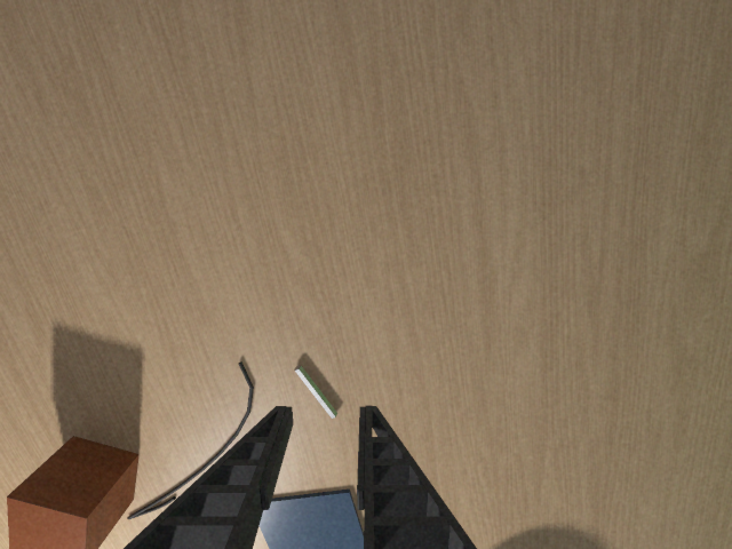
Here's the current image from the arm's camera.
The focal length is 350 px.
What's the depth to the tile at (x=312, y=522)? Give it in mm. ~308 mm
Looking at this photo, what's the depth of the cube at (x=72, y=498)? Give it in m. ~0.254 m
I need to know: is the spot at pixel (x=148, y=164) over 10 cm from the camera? Yes
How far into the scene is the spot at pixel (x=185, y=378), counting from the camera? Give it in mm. ~269 mm
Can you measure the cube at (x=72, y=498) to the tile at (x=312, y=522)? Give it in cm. ~18.1 cm
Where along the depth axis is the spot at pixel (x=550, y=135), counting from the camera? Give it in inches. ~7.9 in
